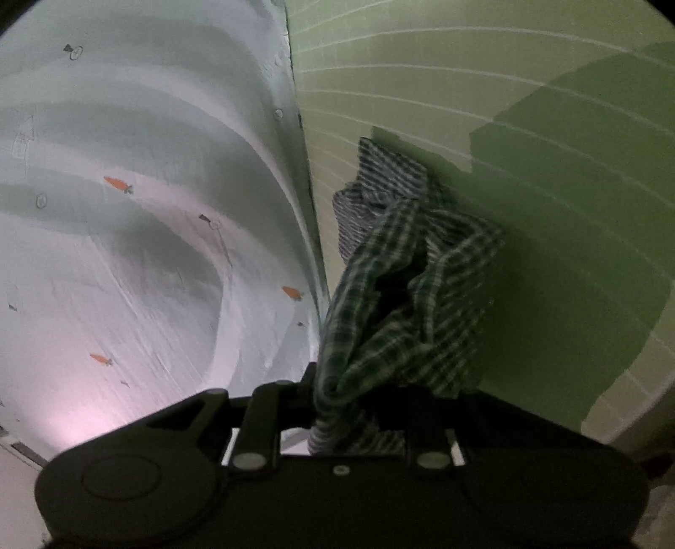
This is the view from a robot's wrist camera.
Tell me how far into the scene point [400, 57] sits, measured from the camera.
0.232 meters.
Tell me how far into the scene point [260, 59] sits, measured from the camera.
0.453 meters.
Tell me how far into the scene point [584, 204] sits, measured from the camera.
0.142 meters.
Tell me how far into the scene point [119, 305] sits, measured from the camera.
0.607 meters.
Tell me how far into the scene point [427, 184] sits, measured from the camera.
0.269 meters.
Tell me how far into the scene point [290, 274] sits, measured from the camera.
0.744 meters.
